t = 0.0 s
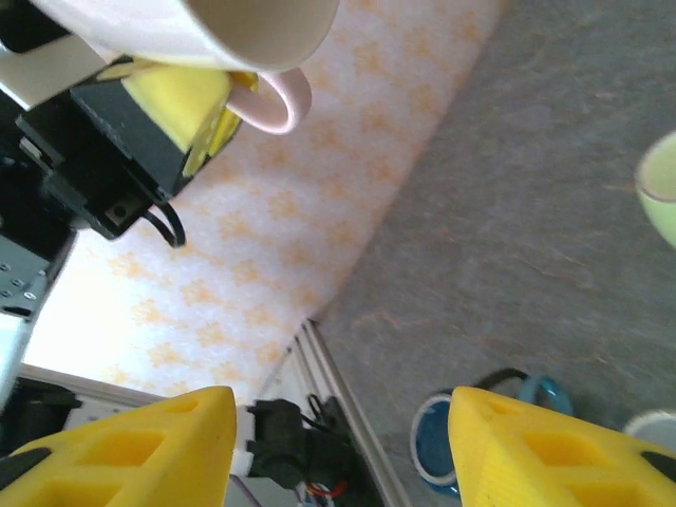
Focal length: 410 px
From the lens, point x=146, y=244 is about 689 mm away.
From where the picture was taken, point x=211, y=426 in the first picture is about 77 mm away.
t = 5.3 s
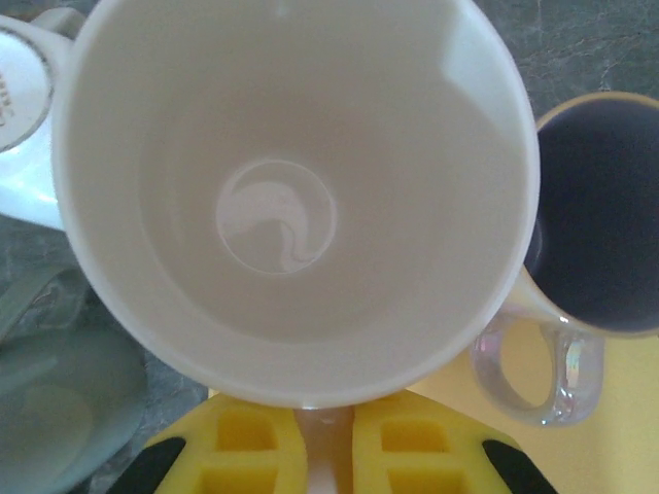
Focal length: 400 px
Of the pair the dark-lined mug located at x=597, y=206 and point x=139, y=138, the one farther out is the dark-lined mug located at x=597, y=206.
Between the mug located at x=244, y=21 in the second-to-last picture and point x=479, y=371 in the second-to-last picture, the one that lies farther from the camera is point x=479, y=371 in the second-to-last picture.
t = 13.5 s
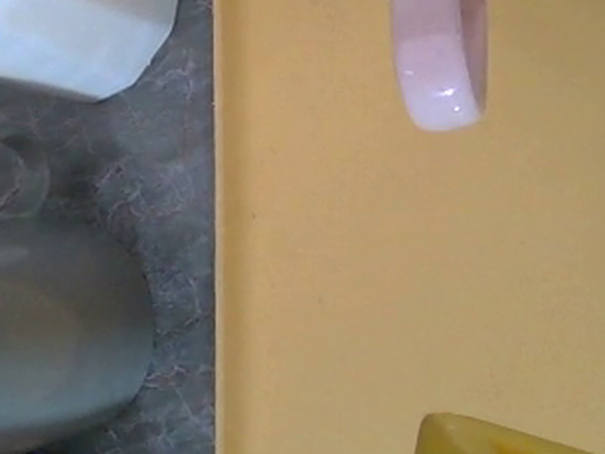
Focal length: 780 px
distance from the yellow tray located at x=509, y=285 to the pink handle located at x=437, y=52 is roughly 103 mm
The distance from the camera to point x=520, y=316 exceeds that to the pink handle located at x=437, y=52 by 82 mm.
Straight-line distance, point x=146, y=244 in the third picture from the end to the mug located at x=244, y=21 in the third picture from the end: 627 mm.
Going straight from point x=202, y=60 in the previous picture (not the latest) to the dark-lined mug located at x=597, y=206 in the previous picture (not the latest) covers 192 mm.
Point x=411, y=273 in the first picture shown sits 611 mm from the camera.
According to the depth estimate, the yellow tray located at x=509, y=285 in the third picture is 241 mm from the camera.
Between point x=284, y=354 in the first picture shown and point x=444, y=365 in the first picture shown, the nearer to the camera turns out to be point x=444, y=365 in the first picture shown.
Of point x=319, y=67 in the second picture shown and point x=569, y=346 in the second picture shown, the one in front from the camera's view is point x=319, y=67 in the second picture shown.
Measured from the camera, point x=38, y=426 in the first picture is 413 mm away.
